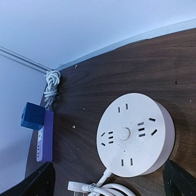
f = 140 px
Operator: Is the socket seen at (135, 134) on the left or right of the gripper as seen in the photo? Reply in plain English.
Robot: Relative to the end effector, the socket seen at (135, 134) falls on the right.
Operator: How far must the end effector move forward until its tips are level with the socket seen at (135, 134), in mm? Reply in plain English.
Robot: To be level with the socket seen at (135, 134), the gripper must still advance 53mm.
